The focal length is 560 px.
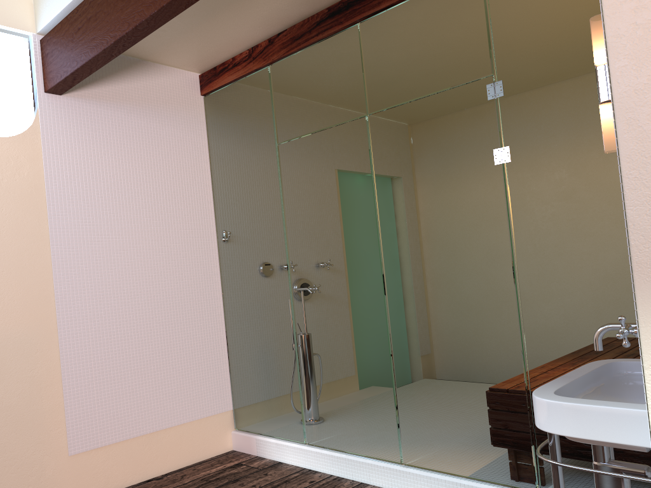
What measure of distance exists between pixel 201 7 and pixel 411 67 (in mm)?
1153

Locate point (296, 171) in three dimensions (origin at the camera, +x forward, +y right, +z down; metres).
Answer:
(3.21, -0.16, -0.54)

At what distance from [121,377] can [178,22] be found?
2.00m

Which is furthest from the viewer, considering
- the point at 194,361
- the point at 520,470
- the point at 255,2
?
the point at 194,361

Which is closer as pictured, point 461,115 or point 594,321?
point 594,321

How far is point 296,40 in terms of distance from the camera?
3164 mm

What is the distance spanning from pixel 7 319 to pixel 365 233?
1837 millimetres

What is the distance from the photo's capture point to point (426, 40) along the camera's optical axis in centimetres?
262

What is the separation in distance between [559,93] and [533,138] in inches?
7.6

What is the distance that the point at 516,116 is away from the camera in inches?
91.4

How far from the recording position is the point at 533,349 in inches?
91.2

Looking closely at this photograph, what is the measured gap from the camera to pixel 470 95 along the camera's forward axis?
97.0 inches

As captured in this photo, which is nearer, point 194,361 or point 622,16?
point 622,16

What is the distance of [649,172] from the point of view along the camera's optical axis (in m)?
1.07

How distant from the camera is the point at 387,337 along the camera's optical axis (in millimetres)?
2824

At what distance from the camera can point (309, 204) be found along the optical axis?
3.14 metres

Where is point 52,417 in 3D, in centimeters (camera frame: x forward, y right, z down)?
(293, -142, 78)

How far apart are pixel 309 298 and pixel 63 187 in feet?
4.82

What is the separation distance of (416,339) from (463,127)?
3.30 ft

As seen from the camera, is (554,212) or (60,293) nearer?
(554,212)

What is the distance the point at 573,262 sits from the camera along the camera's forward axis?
2.18m

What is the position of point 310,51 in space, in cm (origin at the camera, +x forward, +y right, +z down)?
(312, -8, -119)

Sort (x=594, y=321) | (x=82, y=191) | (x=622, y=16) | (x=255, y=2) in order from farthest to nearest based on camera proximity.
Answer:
1. (x=82, y=191)
2. (x=255, y=2)
3. (x=594, y=321)
4. (x=622, y=16)
